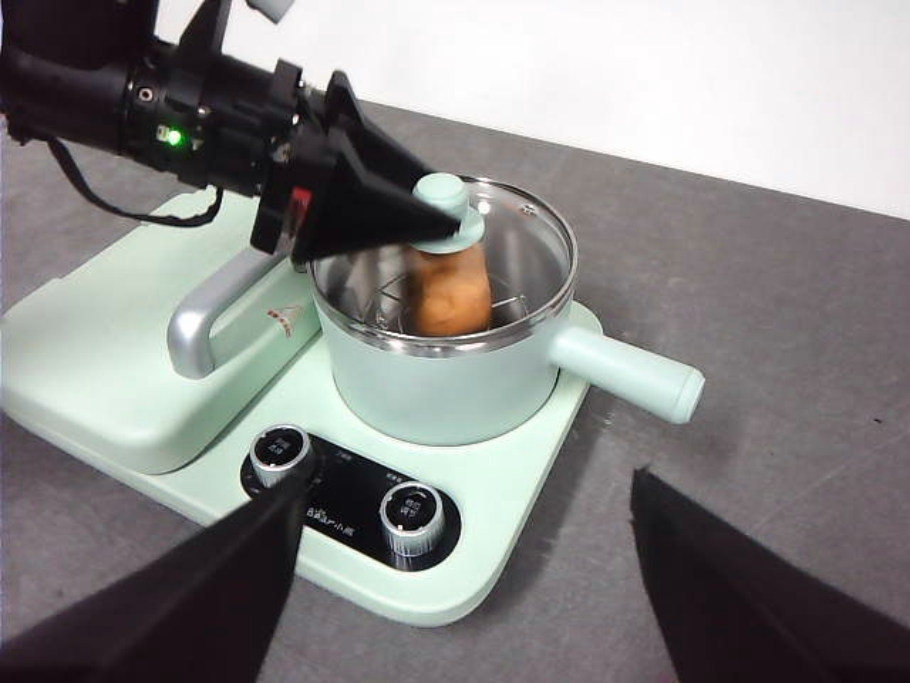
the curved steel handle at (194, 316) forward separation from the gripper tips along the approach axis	24.1 cm
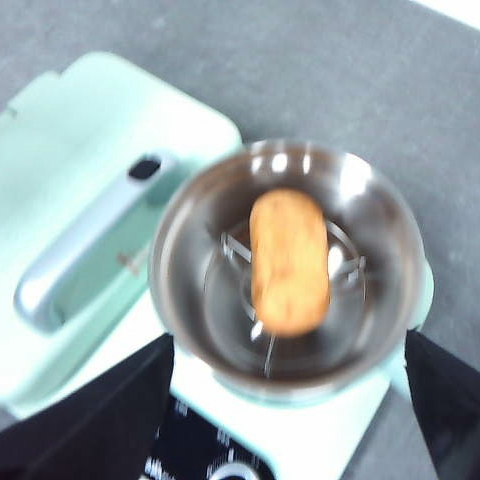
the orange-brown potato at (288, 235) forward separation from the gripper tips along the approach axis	14.1 cm
